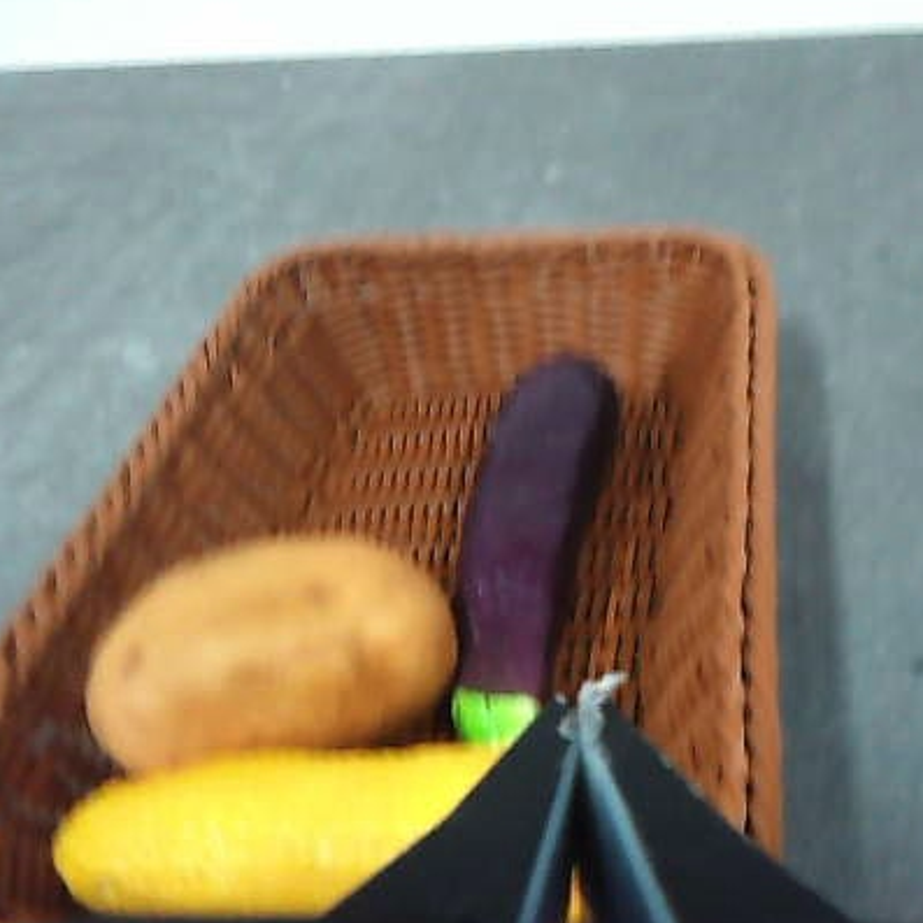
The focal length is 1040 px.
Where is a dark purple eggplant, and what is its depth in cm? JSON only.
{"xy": [528, 524], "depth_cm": 31.2}
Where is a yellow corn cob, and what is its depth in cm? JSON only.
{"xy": [261, 826], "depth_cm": 23.7}
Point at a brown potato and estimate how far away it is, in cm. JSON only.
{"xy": [266, 652], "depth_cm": 25.4}
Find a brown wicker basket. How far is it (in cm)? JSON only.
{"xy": [703, 466], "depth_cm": 32.7}
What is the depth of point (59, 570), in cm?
28.6
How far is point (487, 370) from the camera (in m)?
0.418
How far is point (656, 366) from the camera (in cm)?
40.4
